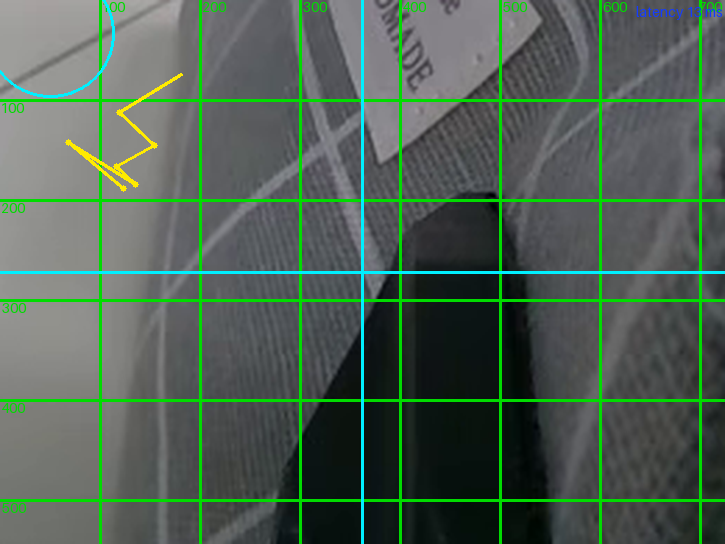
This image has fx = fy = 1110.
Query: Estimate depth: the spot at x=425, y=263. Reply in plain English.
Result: Close to 7.8 centimeters.
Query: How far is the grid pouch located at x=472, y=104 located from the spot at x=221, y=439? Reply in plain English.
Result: I get 4.6 centimeters.
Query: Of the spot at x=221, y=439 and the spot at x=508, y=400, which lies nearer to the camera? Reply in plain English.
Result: It looks like the spot at x=508, y=400 is nearer.
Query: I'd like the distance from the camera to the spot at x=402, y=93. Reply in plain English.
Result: The camera is 12.2 centimeters from the spot at x=402, y=93.
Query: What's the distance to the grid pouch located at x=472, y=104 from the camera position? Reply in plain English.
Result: The depth is 11.1 centimeters.
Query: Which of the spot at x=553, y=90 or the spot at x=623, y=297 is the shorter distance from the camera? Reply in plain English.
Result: the spot at x=623, y=297
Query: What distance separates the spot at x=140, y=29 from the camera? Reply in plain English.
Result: The camera is 26.2 centimeters from the spot at x=140, y=29.
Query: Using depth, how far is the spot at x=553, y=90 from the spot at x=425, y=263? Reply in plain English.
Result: It's about 3.0 centimeters.
